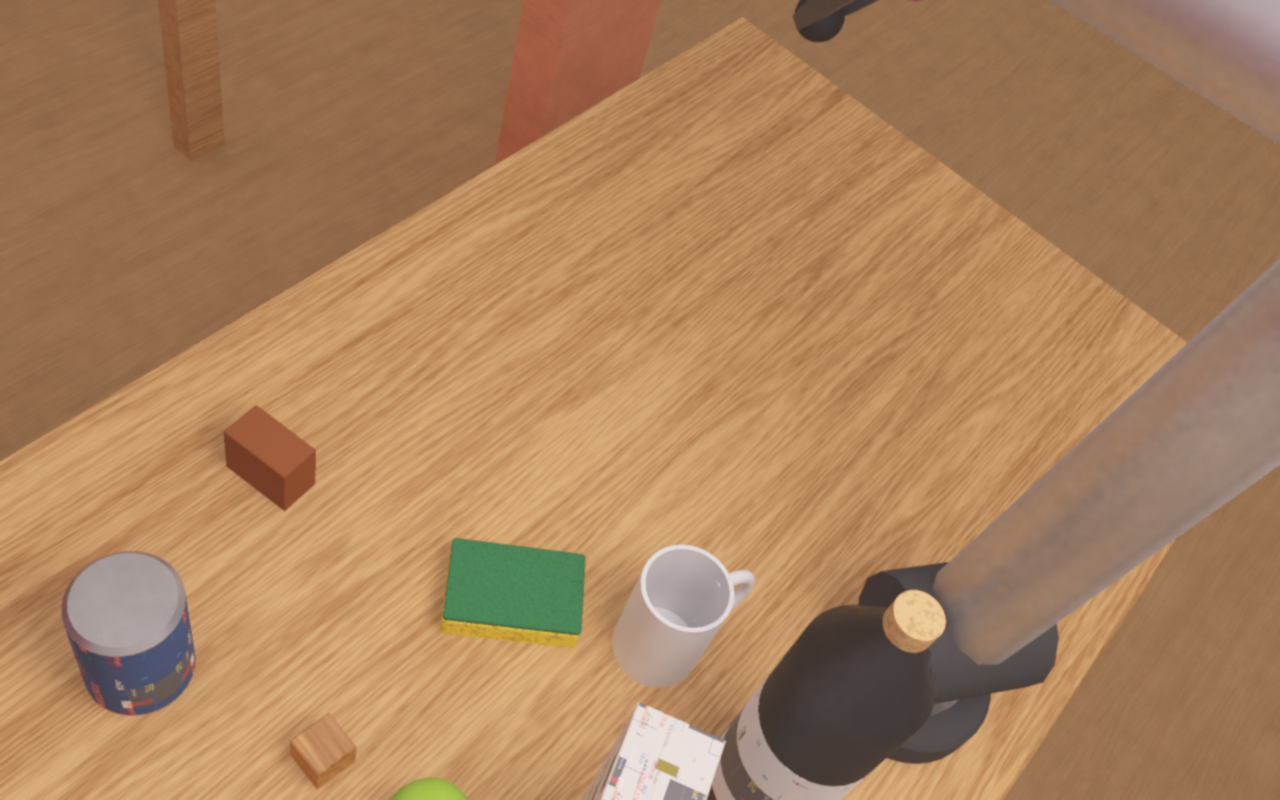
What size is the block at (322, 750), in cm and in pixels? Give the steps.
True size ≈ 3.6 cm
Endpoints: (300, 768), (345, 734)
Apparent size = sqrt((345 - 300)^2 + (768 - 734)^2) = 56 px
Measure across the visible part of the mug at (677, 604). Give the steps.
True size ≈ 11.6 cm
Endpoints: (627, 674), (713, 556)
Apparent size = sqrt((713 - 627)^2 + (674 - 556)^2) = 146 px
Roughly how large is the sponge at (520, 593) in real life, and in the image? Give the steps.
True size ≈ 10.5 cm
Endpoints: (445, 585), (582, 601)
Apparent size = sqrt((582 - 445)^2 + (601 - 585)^2) = 138 px
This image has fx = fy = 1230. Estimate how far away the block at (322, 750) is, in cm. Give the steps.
Distance = focal length * true size / apparent size = 1230 * 3.6 / 56 = 79.1 cm
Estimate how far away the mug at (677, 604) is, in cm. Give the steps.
Distance = focal length * true size / apparent size = 1230 * 11.6 / 146 = 97.7 cm
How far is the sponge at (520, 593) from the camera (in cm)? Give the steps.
Distance = focal length * true size / apparent size = 1230 * 10.5 / 138 = 93.6 cm
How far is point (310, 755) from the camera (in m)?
0.83
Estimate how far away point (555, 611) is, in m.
0.94
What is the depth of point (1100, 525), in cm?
70.6
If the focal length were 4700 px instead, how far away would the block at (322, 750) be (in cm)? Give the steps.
Distance = focal length * true size / apparent size = 4700 * 3.6 / 56 = 302.1 cm
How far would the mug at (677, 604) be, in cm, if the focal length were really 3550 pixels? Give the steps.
Distance = focal length * true size / apparent size = 3550 * 11.6 / 146 = 282.1 cm
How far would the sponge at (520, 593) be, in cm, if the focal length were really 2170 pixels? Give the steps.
Distance = focal length * true size / apparent size = 2170 * 10.5 / 138 = 165.1 cm
